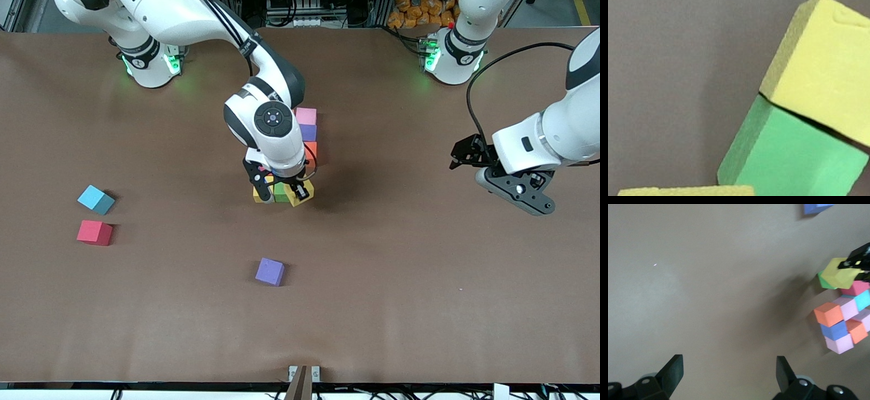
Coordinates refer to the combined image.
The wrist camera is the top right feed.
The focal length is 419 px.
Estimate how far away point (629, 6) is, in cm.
26.7
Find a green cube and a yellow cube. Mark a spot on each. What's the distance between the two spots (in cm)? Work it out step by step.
Green cube: at (794, 168), depth ~ 22.3 cm
Yellow cube: at (843, 70), depth ~ 21.2 cm
Difference across the image ~ 5.5 cm
Depth difference = 22.3 - 21.2 = 1.1 cm
Distance = sqrt(difference across the image**2 + depth difference**2) = sqrt(5.5**2 + 1.1**2) = 5.6 cm
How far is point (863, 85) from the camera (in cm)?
21.3
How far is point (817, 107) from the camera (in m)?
0.216
